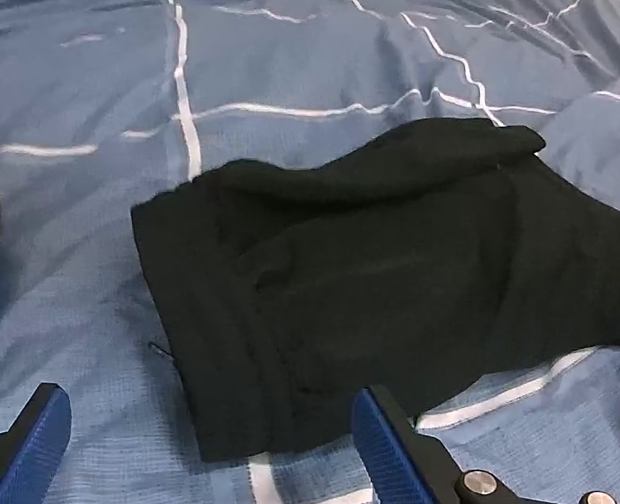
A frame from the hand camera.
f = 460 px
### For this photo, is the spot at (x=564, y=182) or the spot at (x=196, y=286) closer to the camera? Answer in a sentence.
The spot at (x=196, y=286) is closer.

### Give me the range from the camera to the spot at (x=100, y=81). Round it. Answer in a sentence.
It's roughly 35 cm from the lens.

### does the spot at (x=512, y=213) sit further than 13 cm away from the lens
Yes.

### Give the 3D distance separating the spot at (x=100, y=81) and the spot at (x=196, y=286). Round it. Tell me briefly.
Looks like 28 cm.

